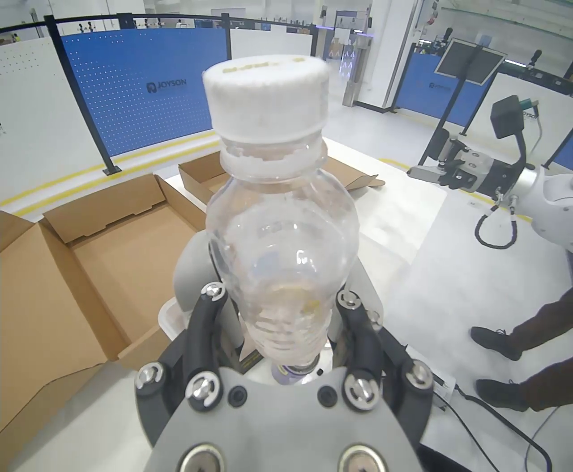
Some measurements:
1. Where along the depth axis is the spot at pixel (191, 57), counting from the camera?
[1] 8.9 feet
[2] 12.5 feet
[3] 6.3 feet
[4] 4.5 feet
3
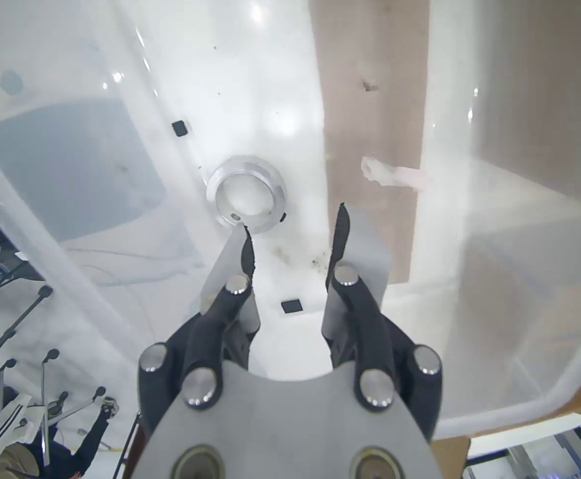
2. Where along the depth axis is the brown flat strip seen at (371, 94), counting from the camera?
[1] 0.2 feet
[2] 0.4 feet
2
